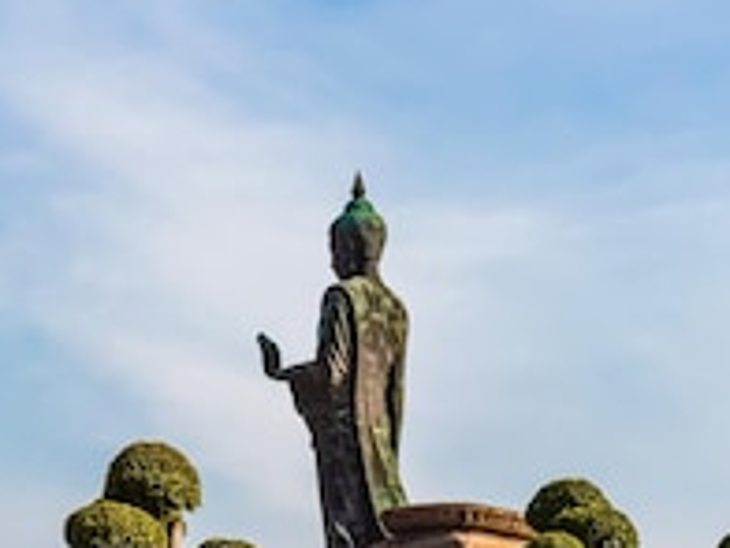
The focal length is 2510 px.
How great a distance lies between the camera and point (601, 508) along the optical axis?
37817 millimetres

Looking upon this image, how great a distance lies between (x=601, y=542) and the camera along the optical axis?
123 ft

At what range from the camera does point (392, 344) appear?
60441mm

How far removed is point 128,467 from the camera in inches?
1315

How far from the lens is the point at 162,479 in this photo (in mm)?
33310

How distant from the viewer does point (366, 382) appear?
196ft

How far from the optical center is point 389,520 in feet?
180
